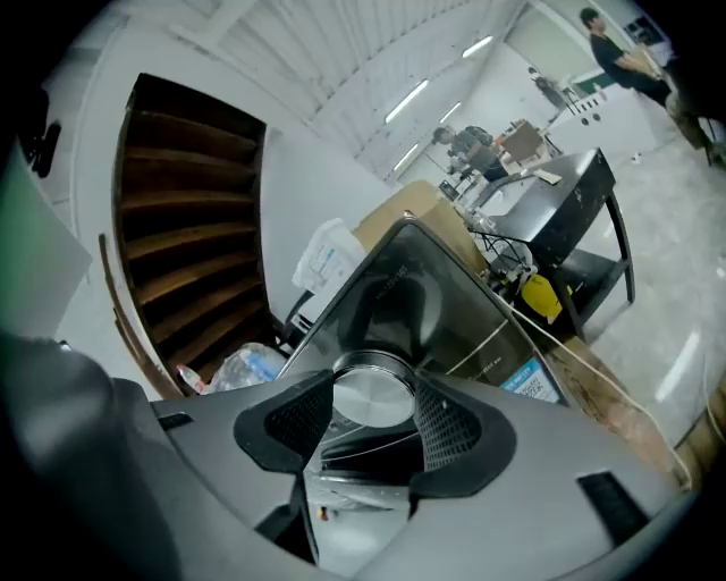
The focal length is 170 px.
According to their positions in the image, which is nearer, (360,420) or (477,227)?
(360,420)

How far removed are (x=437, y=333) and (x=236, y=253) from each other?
180.3 centimetres

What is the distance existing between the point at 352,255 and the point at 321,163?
1548 millimetres

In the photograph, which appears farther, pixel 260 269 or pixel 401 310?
pixel 260 269

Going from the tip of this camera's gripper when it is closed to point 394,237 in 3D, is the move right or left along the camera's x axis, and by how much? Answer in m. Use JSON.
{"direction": "right", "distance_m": 0.020}

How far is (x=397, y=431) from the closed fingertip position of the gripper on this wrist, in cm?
7.5

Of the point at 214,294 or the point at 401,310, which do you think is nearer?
the point at 401,310

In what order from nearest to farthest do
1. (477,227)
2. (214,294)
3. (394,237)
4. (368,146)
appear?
1. (394,237)
2. (477,227)
3. (214,294)
4. (368,146)

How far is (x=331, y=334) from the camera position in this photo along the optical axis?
10.6 cm

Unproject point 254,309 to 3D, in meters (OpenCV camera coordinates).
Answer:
(-1.215, 0.218, 1.592)

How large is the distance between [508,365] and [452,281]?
0.271 feet

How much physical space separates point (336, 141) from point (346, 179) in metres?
1.695

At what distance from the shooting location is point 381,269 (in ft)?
0.311

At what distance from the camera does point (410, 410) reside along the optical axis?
95 mm

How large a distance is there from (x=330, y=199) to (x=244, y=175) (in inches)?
32.40

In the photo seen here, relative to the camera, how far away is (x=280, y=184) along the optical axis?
136.3cm

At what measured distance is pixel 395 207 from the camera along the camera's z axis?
83.0cm

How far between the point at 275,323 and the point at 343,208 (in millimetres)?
1537

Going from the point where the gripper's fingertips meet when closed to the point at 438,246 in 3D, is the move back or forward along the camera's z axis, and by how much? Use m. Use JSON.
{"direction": "back", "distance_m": 0.019}

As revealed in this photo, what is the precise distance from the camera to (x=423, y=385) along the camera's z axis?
0.271ft

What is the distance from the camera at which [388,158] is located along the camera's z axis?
3.929 m

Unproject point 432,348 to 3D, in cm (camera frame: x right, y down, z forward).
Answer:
(3.9, 3.8, 10.1)

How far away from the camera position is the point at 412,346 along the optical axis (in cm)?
10.2

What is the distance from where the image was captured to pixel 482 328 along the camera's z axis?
0.096 metres

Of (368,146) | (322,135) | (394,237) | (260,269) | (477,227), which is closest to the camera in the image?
(394,237)

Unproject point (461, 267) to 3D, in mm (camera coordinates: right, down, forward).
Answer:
(57, -13, 100)

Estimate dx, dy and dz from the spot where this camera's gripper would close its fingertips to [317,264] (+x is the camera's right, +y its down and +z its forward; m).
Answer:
(-0.090, -0.096, 0.195)
